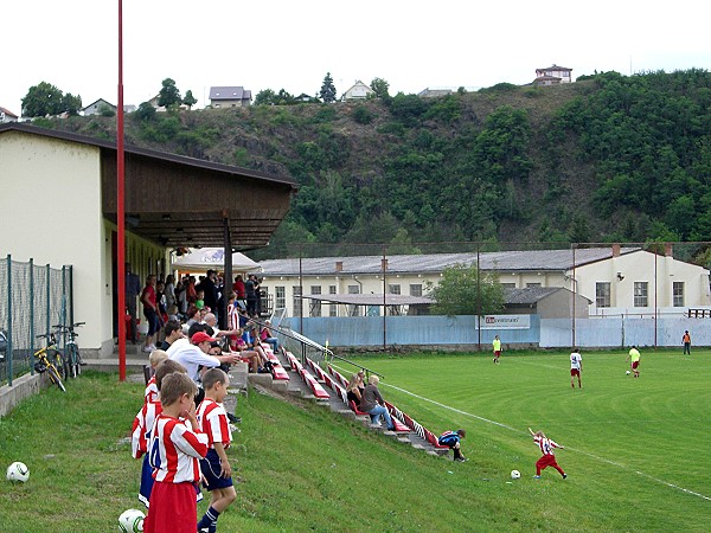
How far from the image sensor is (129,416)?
51.3 feet

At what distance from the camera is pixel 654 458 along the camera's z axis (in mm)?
24750

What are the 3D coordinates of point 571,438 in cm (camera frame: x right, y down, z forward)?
(541, 432, 2830)

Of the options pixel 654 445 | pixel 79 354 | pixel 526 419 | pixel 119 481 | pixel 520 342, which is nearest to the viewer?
pixel 119 481

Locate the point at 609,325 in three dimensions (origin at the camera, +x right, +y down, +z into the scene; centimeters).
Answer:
(1480, 341, 6581)

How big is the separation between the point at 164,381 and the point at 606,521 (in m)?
12.3

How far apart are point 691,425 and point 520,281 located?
1853 inches

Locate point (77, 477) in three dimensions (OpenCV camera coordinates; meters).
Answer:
(-2.84, 2.16, 11.55)

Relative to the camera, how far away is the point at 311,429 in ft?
67.3

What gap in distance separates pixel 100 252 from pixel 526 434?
40.8 feet

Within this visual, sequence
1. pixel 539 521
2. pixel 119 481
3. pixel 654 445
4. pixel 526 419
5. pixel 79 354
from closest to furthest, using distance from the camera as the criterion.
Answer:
pixel 119 481
pixel 539 521
pixel 79 354
pixel 654 445
pixel 526 419

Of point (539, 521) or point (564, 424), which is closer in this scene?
point (539, 521)

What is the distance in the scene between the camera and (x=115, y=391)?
18.1m

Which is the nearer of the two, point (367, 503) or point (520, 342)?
point (367, 503)

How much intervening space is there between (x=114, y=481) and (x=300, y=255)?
2205 inches

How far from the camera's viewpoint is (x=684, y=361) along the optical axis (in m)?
55.0

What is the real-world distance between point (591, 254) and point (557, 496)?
59.3 metres

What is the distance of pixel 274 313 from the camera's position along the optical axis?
56.7m

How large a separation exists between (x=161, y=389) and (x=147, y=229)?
2271 cm

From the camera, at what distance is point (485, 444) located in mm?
26125

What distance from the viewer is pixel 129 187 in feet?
76.0

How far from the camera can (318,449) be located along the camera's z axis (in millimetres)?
17875

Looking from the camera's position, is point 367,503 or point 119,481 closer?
point 119,481
